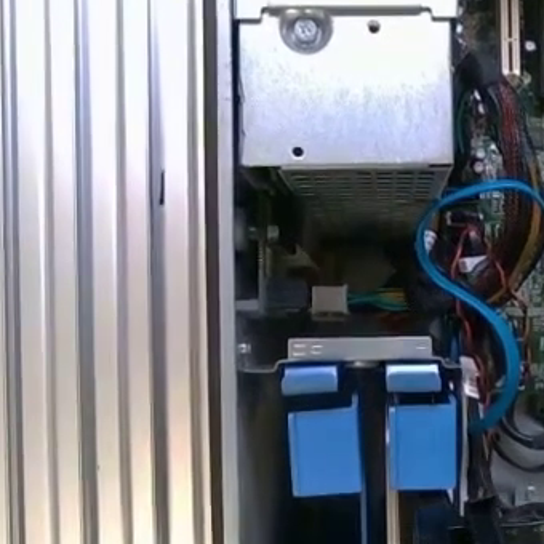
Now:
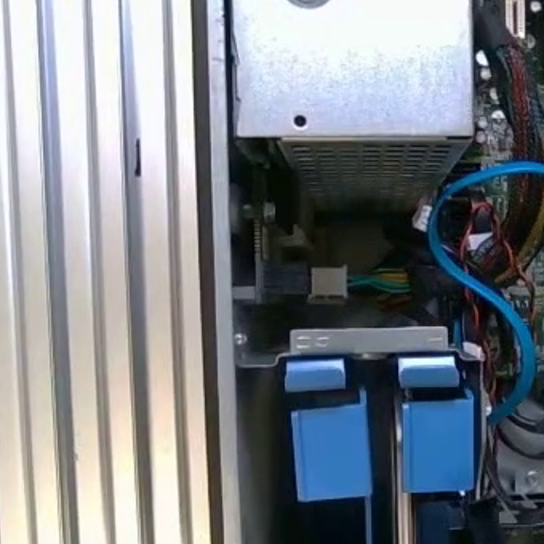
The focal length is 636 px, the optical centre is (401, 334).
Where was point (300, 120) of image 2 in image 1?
[297, 151]
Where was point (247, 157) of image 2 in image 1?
[252, 184]
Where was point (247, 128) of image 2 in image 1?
[250, 158]
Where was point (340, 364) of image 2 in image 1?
[333, 370]
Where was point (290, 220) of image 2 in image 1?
[293, 241]
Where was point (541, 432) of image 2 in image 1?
[538, 448]
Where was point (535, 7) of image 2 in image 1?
[529, 46]
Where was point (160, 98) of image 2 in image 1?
[183, 133]
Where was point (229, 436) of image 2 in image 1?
[230, 432]
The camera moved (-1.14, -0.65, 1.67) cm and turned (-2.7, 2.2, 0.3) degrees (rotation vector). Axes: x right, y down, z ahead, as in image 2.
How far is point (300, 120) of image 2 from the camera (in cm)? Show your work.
Same point in image 1: (297, 151)
Lens distortion: small
Without the rotation = (297, 151) rotated by (2.7, -2.2, -0.3) degrees = (269, 117)
Shift in x = 269 - 300 = -31 px
Pixels from centre = 269 - 401 = -132 px
Depth = (focal length · move right - pixels from centre · move ahead) / shift = (636 · (-1.14) - (-132) · 1.67) / (-31) = (-725.04 - (-220.44)) / (-31) = -504.6 / (-31) = 16.3 cm
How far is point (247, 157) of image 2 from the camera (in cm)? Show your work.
Same point in image 1: (252, 184)
Lens distortion: small
Without the rotation = (252, 184) rotated by (2.7, -2.2, -0.3) degrees = (223, 151)
Shift in x = 223 - 247 = -24 px
Pixels from centre = 223 - 401 = -178 px
Depth = (focal length · move right - pixels from centre · move ahead) / shift = (636 · (-1.14) - (-178) · 1.67) / (-24) = (-725.04 - (-297.26)) / (-24) = -427.78 / (-24) = 17.8 cm
